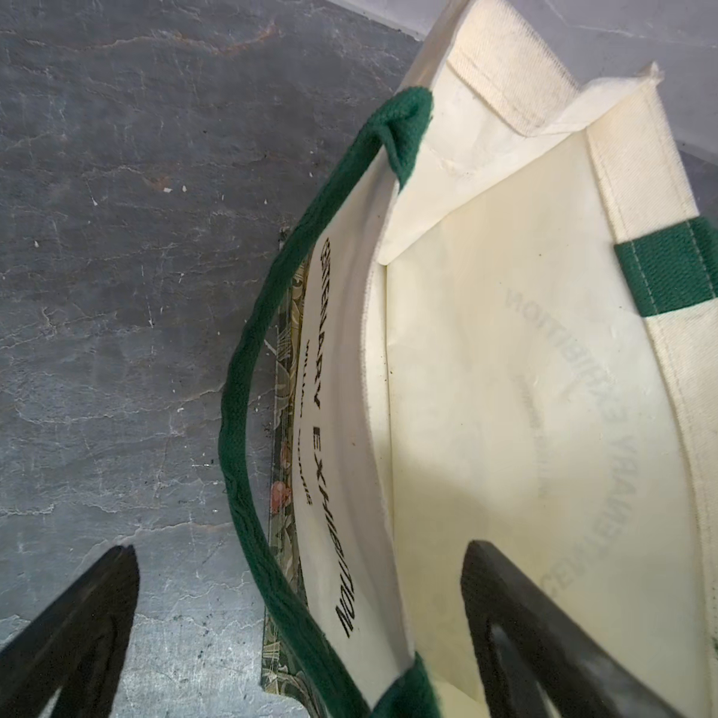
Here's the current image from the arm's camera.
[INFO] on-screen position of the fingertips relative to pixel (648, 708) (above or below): above
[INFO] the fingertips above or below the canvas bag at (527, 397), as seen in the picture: below
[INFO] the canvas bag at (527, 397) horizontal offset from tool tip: right by 14 centimeters
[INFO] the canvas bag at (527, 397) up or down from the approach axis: down
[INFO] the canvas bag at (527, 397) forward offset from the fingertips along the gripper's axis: 14 centimeters
